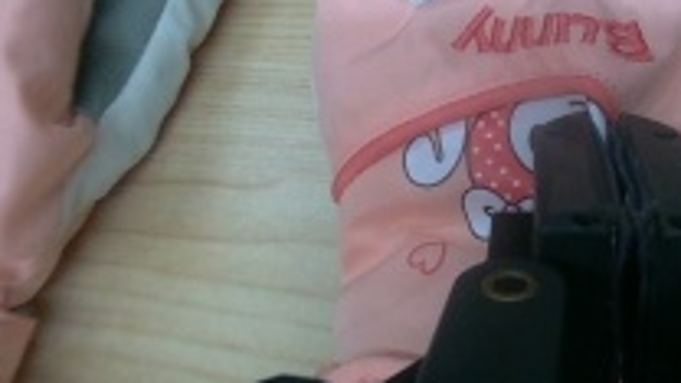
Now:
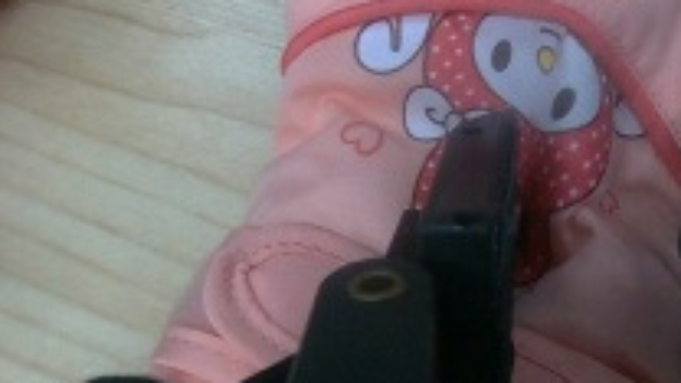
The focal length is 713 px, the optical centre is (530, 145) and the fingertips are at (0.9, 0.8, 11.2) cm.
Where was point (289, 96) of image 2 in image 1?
[351, 222]
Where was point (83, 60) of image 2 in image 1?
[184, 222]
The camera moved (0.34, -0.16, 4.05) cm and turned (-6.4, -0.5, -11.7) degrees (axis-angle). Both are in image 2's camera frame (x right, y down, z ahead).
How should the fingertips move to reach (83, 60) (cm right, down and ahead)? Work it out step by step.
Same point in image 1: (184, 222)
Lens distortion: small
Corrected for the turn = (184, 222) rotated by (6.4, 0.5, 11.7) degrees = (191, 72)
Disparity in x = 191 - 83 = 108 px
Pixels from centre = 191 - 530 = -339 px
Depth = (focal length × move right - pixels from centre × move ahead) / disparity = (713 × 0.34 - (-339) × 4.05) / 108 = (242.42 - (-1372.95)) / 108 = 1615.37 / 108 = 15.0 cm
Right of the camera = (x - centre x) × depth / focal length = (83 - 530) × 15.0 / 713 = -9.4 cm
Down from the camera = (y - centre y) × depth / focal length = (60 - 145) × 15.0 / 713 = -1.8 cm
Offset = (right, down, depth) - fingertips = (-9.4, -1.8, 15.0) - (0.9, 0.8, 11.2) = (-10.3, -2.6, 3.8) cm
If I closed now, would that point be between the fingertips? no
